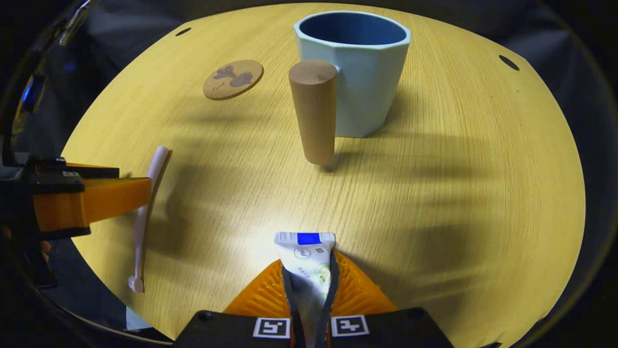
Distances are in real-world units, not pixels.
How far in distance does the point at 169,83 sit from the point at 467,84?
0.435 meters

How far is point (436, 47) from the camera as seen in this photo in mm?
236

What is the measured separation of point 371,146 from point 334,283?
12.3 centimetres

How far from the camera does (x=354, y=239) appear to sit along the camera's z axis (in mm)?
141

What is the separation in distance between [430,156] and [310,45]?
0.138 meters

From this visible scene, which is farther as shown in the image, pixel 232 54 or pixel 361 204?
pixel 232 54

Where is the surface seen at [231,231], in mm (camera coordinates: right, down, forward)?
(-61, 51, 152)

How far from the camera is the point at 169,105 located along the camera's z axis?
22.6cm

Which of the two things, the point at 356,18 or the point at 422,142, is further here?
the point at 422,142

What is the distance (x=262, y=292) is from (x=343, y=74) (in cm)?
14.6

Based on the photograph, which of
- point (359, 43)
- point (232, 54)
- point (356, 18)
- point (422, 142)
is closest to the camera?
point (356, 18)

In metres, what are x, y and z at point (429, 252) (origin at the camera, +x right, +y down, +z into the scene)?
(0.090, 0.066, 0.129)

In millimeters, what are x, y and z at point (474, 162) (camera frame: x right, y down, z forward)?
(155, -13, 153)

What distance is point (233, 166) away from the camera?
176mm

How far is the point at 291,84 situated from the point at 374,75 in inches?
2.32

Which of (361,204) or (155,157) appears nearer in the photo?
(361,204)

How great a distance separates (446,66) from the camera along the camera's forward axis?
21.1cm

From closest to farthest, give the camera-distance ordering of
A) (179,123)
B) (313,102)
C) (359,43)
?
(313,102) → (359,43) → (179,123)

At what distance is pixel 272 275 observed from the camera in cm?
11.2

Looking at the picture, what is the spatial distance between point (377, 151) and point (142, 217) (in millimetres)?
232

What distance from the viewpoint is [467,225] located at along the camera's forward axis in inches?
5.18

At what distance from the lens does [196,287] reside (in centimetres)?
13.3

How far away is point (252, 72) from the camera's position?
0.226 m
